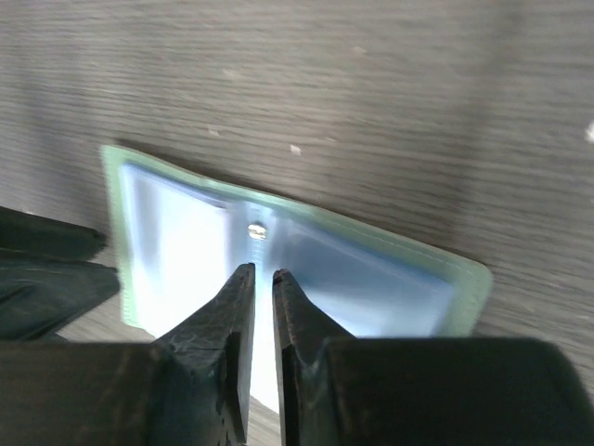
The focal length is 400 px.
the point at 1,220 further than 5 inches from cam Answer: yes
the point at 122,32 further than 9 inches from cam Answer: no
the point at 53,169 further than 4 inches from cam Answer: yes
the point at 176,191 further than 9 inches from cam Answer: no
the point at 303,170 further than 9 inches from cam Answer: no
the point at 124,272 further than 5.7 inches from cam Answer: yes
